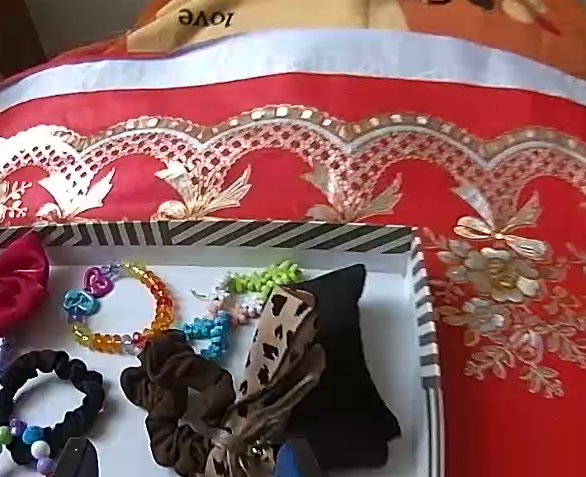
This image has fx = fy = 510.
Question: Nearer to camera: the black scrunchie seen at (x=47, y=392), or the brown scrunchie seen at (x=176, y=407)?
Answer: brown scrunchie

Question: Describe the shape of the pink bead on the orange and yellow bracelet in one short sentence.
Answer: The pink bead is heart-shaped.

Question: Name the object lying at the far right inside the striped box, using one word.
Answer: Cushion

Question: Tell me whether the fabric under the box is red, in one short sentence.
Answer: Yes, the fabric under the box is mostly red.

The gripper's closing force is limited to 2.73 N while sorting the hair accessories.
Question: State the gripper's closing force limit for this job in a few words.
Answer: 2.73 N

